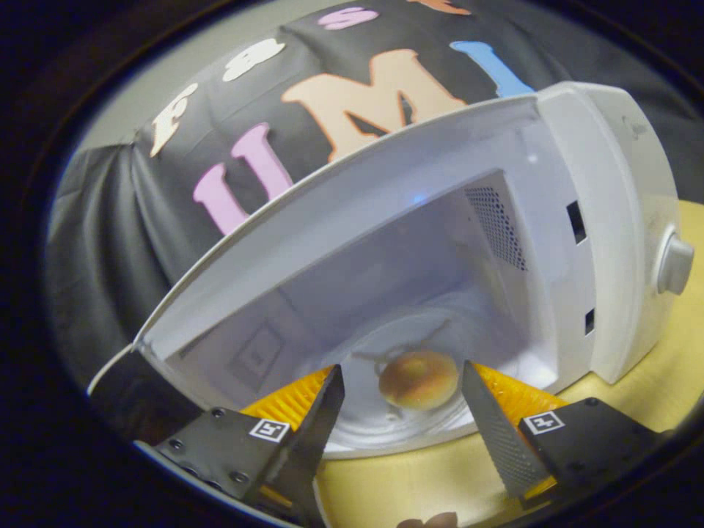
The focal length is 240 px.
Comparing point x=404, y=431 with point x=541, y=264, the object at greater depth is point x=404, y=431.
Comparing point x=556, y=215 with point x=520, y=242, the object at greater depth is point x=520, y=242.
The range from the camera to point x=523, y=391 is 7.4 cm.
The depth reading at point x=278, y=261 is 8.8 cm.
